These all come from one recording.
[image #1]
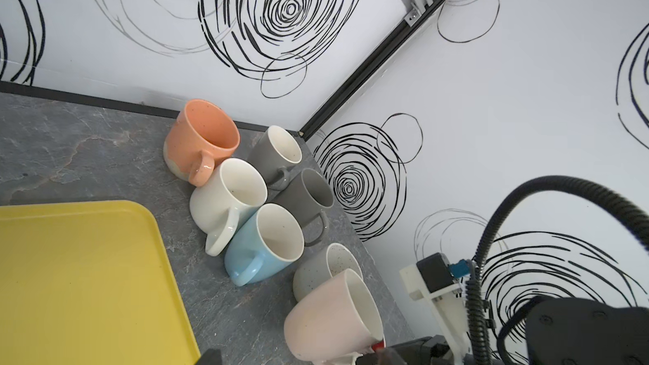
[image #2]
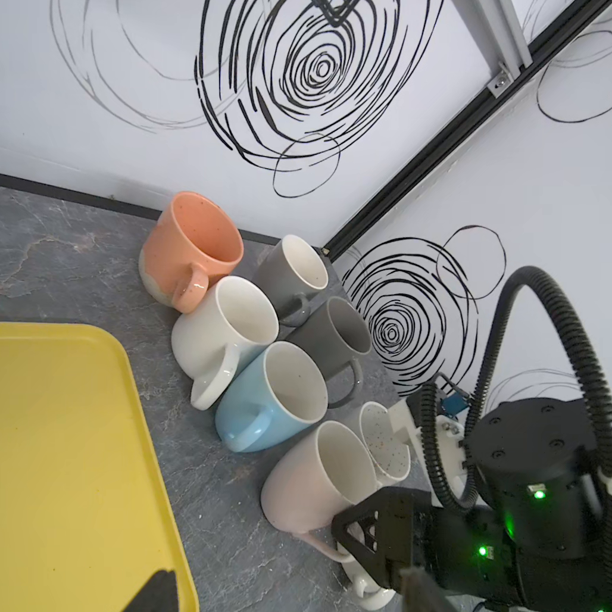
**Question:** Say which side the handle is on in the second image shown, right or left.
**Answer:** left

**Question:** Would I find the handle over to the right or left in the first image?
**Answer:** left

